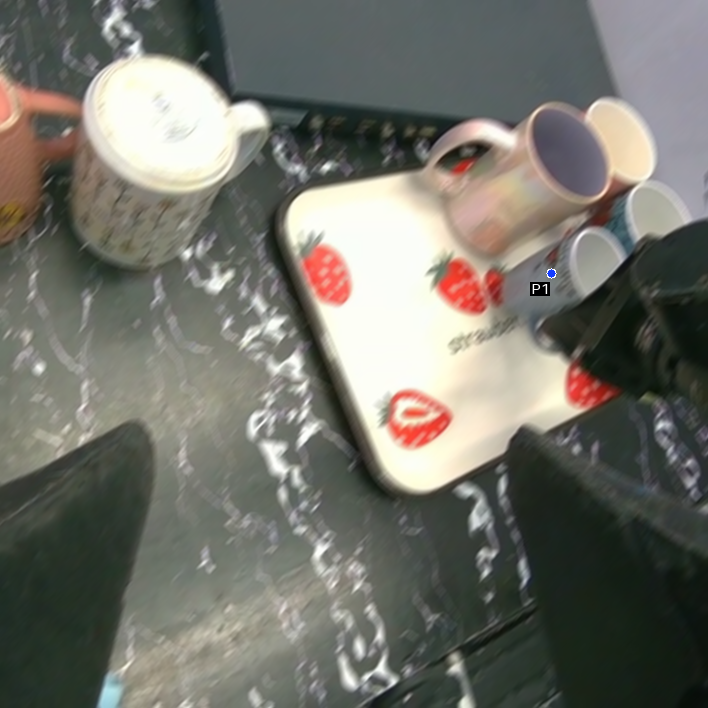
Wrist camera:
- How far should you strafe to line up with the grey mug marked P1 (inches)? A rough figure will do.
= right 7
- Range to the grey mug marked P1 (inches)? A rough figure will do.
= 20
